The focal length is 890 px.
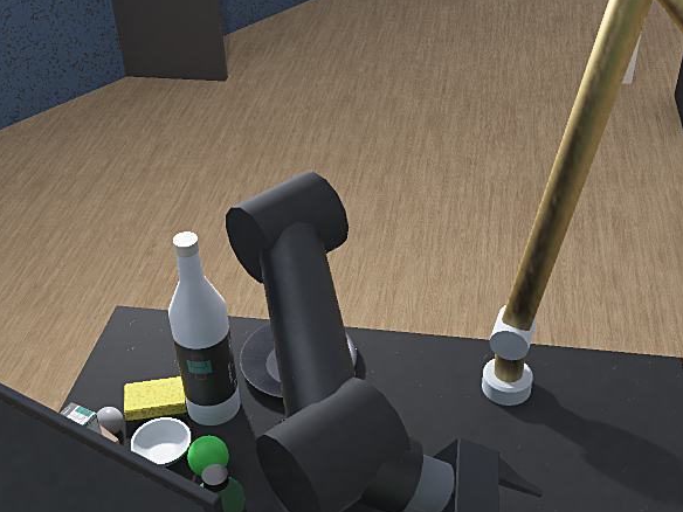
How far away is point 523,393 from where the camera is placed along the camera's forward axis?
1254 millimetres

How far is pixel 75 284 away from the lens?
2.850 m

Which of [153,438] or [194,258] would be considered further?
[153,438]

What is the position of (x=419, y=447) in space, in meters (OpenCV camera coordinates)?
(0.068, 0.167, 0.779)

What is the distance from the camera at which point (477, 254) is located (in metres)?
2.913

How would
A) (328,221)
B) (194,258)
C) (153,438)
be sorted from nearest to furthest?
1. (328,221)
2. (194,258)
3. (153,438)

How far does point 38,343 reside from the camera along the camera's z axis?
2640 millimetres

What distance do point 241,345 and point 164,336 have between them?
12.7 centimetres

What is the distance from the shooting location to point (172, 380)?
1287 millimetres

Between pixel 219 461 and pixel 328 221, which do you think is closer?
pixel 328 221

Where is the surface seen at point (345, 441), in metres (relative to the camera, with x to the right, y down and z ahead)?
(0.003, 0.153, 0.735)

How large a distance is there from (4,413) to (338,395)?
0.891 feet

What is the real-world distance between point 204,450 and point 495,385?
0.413m

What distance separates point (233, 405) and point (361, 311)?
1472mm

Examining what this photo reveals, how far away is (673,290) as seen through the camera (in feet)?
9.003

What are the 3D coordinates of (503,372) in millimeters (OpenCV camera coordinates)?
(226, 162, 1246)

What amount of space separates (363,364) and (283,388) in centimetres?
53.5

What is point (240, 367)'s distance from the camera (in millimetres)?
1342

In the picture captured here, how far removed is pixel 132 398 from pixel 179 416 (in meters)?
0.071

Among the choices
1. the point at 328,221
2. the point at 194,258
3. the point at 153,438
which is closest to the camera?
the point at 328,221

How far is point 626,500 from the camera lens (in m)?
1.136

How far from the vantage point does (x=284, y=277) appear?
878mm
